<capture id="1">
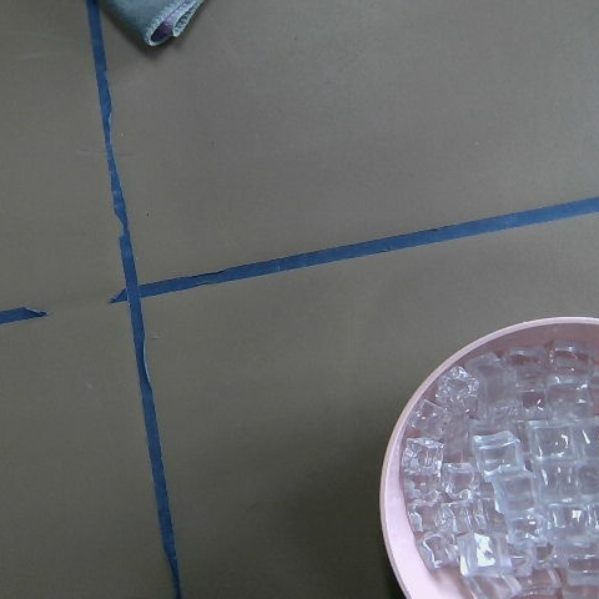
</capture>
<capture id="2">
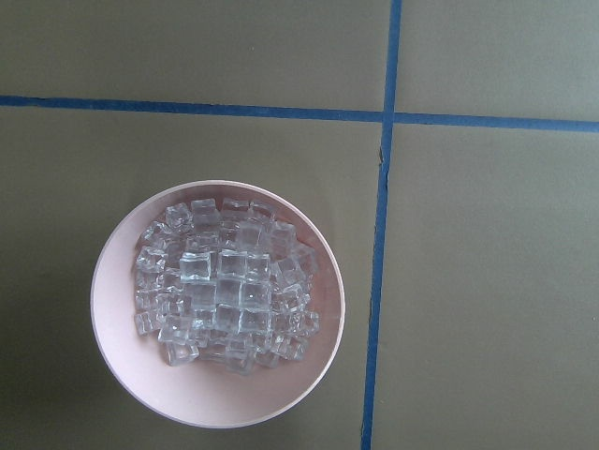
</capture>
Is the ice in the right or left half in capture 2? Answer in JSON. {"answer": "left"}
